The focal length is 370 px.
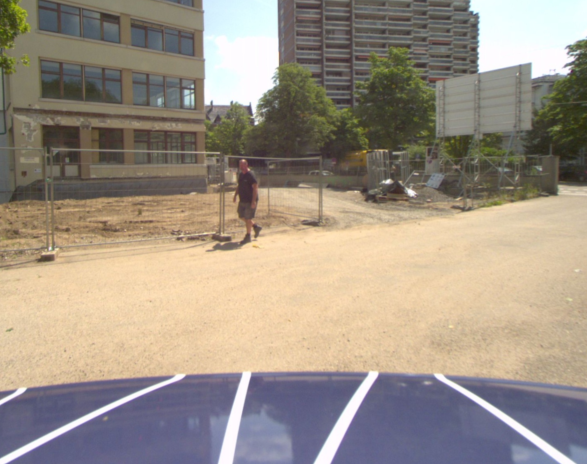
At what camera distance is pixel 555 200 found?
18.0 metres

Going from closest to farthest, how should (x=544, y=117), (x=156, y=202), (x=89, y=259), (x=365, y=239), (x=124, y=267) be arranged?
(x=124, y=267) → (x=89, y=259) → (x=365, y=239) → (x=156, y=202) → (x=544, y=117)

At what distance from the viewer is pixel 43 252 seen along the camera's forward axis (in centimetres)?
631

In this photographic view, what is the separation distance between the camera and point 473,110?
22.7m

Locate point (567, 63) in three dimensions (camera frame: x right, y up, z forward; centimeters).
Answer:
(2391, 1499, 3477)

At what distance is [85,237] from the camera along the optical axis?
8.48 metres

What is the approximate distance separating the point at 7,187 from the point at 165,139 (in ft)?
39.7

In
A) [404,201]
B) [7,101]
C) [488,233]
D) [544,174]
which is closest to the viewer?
[488,233]

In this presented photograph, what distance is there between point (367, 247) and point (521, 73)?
18085mm

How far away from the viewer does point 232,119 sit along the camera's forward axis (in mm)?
47639

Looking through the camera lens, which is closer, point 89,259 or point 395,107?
point 89,259

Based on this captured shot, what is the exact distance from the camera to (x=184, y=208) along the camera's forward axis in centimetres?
1672

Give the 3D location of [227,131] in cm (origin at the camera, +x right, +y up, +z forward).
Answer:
(-893, 1323, 4767)

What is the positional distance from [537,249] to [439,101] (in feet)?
59.9

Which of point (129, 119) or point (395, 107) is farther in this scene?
point (395, 107)

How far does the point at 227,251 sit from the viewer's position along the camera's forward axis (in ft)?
26.0

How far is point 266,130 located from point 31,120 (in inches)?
907

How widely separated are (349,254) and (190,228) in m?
5.03

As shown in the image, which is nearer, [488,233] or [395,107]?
[488,233]

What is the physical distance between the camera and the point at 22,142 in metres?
20.3

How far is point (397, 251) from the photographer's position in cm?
812

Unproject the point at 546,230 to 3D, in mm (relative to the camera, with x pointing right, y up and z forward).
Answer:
(6433, 125, 10688)

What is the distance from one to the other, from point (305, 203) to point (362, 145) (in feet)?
140
